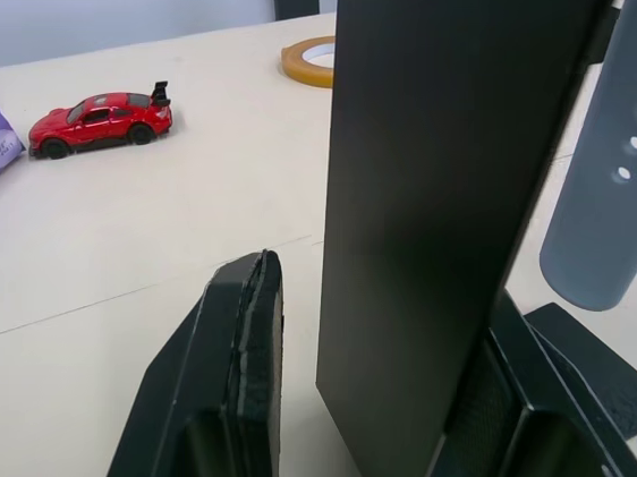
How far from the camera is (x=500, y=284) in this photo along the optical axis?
6.1 centimetres

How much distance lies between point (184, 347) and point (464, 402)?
4.4cm

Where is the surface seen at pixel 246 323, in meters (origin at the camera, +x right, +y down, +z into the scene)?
(-0.011, 0.013, 0.067)

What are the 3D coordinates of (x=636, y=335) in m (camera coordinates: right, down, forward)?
(0.122, 0.037, 0.172)

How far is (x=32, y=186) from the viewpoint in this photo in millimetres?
285

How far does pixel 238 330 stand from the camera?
0.214ft

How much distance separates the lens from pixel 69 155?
31.5 centimetres

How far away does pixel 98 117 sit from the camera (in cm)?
31.2

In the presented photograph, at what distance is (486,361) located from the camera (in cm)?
6.5

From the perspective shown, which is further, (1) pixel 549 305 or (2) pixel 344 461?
(1) pixel 549 305

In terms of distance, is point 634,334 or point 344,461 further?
point 634,334

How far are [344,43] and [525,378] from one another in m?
0.064

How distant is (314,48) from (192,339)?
0.429 meters

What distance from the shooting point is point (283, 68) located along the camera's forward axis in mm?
418

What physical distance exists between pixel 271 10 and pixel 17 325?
0.645 m

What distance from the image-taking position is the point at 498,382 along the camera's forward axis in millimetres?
63

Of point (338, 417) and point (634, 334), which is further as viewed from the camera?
point (634, 334)

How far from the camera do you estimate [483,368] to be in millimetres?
66

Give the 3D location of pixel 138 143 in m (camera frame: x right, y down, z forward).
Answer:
(-0.131, -0.069, 0.321)

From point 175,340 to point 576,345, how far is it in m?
0.160

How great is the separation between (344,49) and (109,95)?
0.976ft
